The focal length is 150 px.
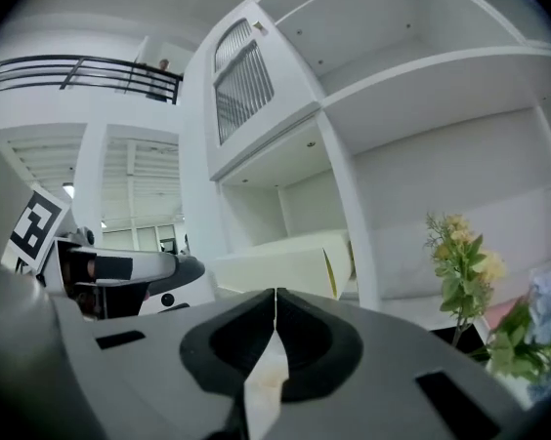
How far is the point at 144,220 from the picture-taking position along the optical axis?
3.596m

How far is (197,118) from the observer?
964 millimetres

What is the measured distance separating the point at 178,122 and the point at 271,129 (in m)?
1.802

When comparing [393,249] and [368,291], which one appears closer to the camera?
[368,291]

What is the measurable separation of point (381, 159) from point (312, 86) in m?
0.266

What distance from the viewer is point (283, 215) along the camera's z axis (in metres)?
0.495

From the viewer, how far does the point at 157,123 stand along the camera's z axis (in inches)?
44.32

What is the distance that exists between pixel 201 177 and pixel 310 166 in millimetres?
855

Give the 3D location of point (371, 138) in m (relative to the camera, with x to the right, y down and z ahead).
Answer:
(0.211, -0.180, 0.263)

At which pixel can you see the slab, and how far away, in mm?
[280,261], 164 mm

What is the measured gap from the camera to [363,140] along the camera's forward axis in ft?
0.886

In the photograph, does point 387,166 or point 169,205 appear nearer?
point 387,166

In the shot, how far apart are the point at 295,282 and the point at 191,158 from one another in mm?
1269

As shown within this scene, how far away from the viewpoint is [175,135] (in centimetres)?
129.5

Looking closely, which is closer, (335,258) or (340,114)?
(335,258)

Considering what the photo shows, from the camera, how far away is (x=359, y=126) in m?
0.217

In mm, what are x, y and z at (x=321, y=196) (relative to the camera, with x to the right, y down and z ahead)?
(135, -68, 413)

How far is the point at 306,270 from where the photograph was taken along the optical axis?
149 mm
